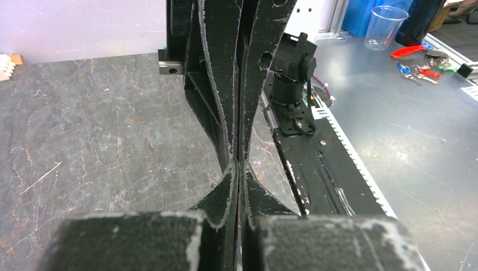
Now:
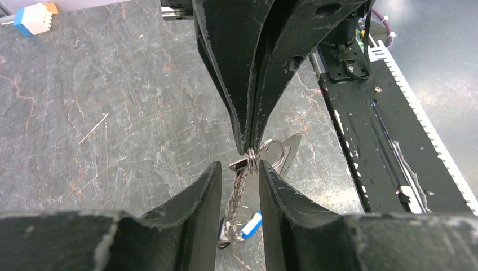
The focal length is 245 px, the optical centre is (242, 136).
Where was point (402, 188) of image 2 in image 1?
hidden
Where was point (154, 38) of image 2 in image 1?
[120, 91]
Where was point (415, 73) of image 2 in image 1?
[352, 130]
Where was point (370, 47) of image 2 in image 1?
[315, 107]
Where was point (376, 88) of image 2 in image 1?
[322, 142]
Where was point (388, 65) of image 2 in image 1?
[330, 122]
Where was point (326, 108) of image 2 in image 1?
[279, 158]
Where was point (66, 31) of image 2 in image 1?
[28, 81]
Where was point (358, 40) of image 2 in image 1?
[305, 101]
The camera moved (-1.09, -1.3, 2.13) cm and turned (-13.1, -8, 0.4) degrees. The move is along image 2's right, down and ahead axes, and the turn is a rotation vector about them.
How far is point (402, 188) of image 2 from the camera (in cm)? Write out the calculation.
Match in image 1: hidden, so can't triangulate
Depth by eye ≈ 31.3 cm
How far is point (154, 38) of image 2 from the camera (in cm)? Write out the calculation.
Match in image 1: (120, 91)
Lens distortion: small
Without the rotation = (120, 91) rotated by (13.1, 8, -0.4) degrees = (153, 35)
Disparity in y = 35 - 38 = -3 px, too small to triangulate
Depth by eye ≈ 51.4 cm
